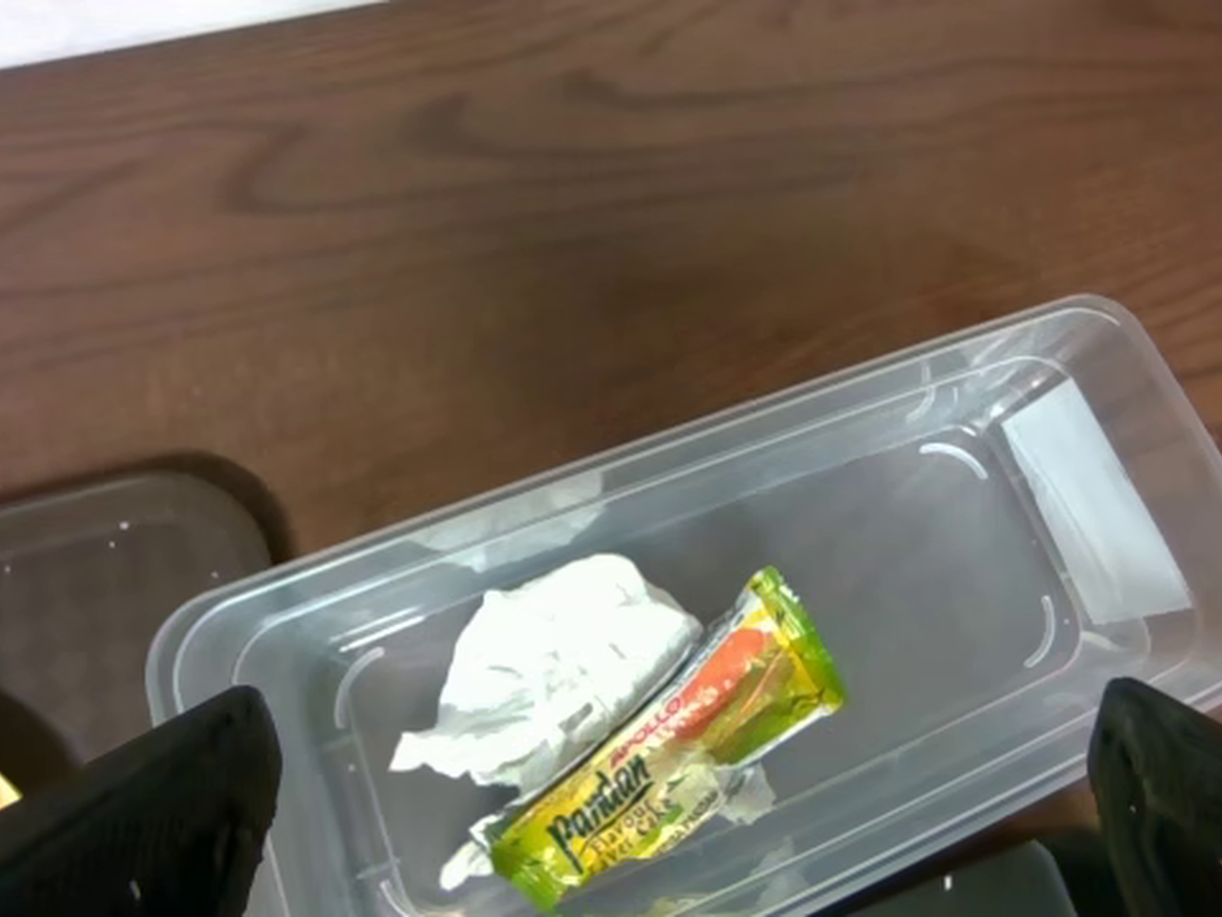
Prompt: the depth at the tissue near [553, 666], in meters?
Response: 0.293 m

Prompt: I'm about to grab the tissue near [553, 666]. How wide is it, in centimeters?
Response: 6.2 cm

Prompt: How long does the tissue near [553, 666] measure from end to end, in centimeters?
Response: 9.8 cm

